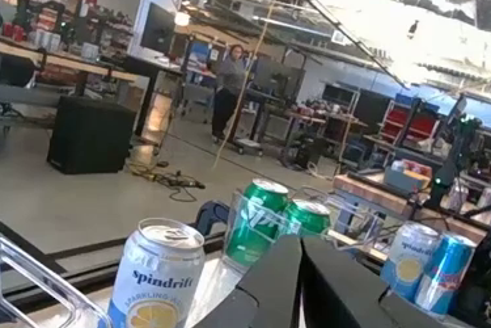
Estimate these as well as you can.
A horizontal scan of the image sees the green can seen at 259,209 before the blue can seen at 443,276. At which edge, left or right, does the scan finish?
1: left
2: right
=> 2
In the image, which direction should the green can seen at 259,209 be nudged to increase its distance from the blue can seen at 443,276, right or left?
1: right
2: left
=> 2
